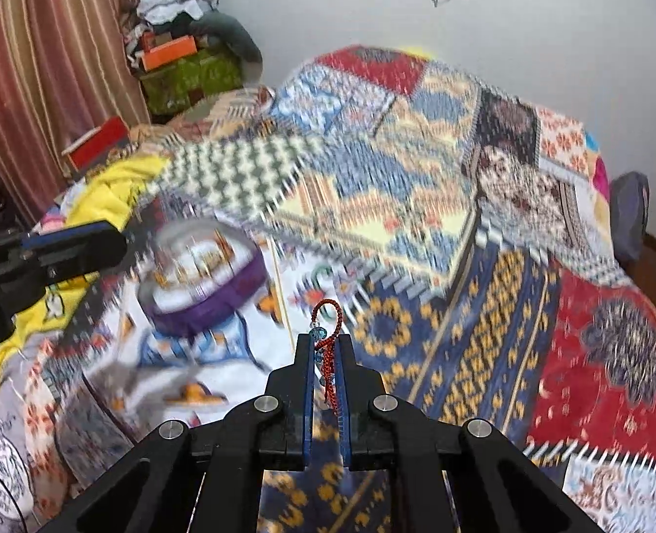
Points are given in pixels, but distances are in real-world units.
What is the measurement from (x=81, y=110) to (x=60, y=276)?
6.127 feet

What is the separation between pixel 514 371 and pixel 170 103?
1.79 m

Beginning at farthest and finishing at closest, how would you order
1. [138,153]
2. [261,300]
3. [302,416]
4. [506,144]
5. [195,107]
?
[195,107], [138,153], [506,144], [261,300], [302,416]

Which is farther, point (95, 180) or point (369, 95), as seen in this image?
point (369, 95)

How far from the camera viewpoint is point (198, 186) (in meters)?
0.30

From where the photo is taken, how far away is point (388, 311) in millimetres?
213

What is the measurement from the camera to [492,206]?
35.6 centimetres

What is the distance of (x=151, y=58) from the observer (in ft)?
3.38

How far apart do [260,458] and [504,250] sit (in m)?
0.24

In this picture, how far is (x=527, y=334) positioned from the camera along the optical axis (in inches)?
7.32

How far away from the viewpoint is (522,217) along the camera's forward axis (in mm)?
368

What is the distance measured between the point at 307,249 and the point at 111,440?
21.6 centimetres

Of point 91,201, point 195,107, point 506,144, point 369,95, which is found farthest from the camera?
point 195,107

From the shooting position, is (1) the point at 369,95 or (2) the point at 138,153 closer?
(1) the point at 369,95

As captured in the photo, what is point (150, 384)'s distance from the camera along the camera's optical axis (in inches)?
6.65

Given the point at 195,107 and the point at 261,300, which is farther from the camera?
the point at 195,107

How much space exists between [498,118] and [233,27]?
4.608ft

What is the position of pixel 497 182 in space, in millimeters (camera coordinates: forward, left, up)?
(432, -280, 138)

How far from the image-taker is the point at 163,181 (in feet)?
1.22

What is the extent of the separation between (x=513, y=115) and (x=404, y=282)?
1.782 ft

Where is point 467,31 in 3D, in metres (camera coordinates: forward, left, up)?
(0.892, -0.596, 0.988)

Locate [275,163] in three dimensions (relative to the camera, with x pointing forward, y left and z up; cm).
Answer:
(29.8, 5.4, 10.6)

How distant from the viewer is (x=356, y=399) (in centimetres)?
8.1
